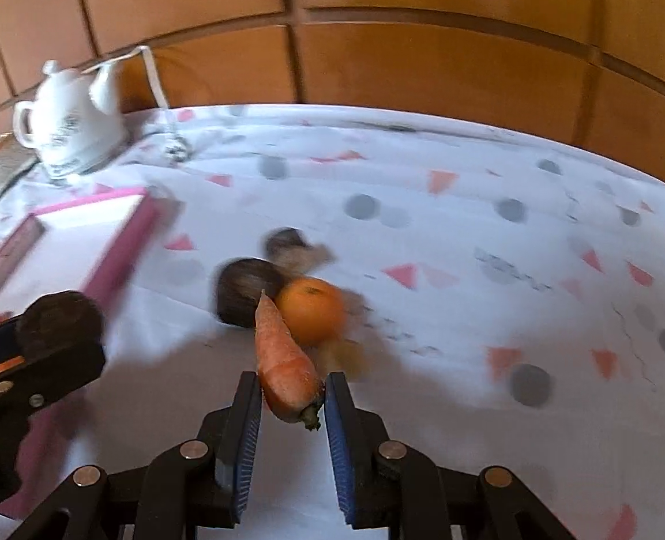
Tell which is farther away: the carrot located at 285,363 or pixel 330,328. Pixel 330,328
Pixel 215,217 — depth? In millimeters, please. 312 millimeters
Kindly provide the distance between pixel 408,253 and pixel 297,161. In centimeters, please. 14.7 centimeters
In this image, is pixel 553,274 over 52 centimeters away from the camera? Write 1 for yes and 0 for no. 0
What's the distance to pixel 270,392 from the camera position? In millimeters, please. 111 millimeters
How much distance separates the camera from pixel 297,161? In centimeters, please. 33.8 centimeters
